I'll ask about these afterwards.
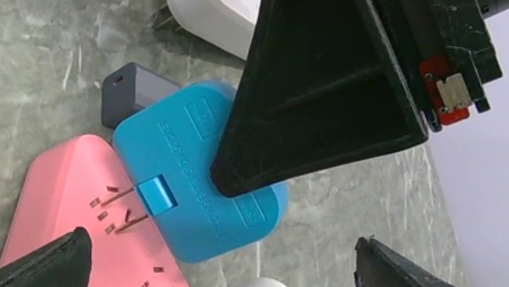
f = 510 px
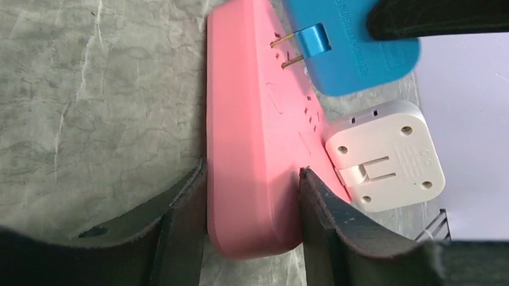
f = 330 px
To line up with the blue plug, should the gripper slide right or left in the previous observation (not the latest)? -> Left
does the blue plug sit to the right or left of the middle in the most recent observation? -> Right
